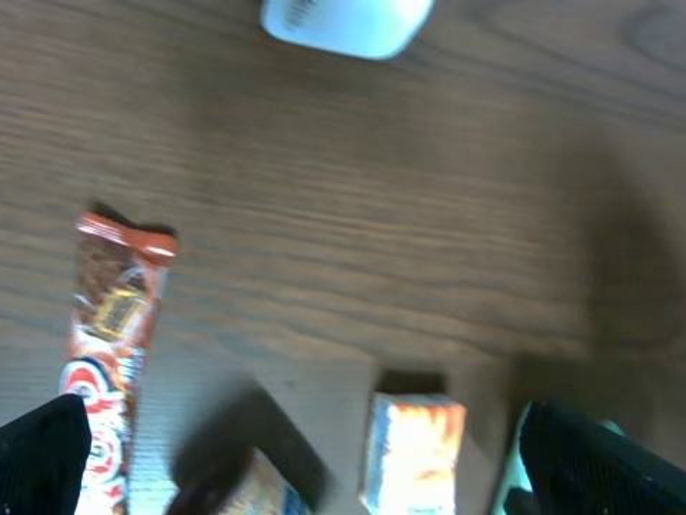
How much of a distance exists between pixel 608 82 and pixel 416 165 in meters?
0.18

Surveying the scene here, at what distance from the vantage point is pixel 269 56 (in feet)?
0.94

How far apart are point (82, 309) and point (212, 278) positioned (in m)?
0.07

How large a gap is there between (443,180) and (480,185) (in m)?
0.03

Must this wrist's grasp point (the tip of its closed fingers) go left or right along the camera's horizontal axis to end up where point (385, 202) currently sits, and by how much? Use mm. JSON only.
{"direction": "right", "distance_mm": 36}

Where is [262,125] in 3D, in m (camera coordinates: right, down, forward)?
(-0.050, -0.082, 0.285)

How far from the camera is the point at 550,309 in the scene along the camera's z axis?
35.4 centimetres

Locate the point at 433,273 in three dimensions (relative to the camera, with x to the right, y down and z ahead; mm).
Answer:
(61, 11, 323)

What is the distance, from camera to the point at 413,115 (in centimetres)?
31.9

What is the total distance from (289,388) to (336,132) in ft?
0.54

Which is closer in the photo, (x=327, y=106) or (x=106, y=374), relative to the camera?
(x=106, y=374)

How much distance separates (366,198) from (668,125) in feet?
0.88

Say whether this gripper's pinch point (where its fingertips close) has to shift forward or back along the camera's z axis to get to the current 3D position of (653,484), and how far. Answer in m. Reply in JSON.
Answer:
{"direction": "back", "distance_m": 0.028}

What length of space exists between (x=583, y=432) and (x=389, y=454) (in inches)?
8.55

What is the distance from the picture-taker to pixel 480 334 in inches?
13.18

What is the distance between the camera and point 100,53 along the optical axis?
254 mm

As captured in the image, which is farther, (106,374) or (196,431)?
(196,431)

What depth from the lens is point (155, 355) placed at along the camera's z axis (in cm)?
26.3

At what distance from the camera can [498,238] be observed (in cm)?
34.0

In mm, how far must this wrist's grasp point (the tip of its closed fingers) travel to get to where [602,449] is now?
54

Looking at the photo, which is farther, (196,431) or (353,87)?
(353,87)

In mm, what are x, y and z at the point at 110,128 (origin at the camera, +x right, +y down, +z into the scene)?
(-134, -75, 256)

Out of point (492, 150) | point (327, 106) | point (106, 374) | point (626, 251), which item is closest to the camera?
point (106, 374)

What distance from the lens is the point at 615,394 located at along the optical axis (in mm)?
372

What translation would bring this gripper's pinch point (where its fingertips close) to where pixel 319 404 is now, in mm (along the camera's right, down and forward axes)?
(-6, 60, 201)

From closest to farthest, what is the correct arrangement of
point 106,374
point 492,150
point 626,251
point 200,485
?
point 106,374
point 200,485
point 492,150
point 626,251

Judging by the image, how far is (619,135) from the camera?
0.38m
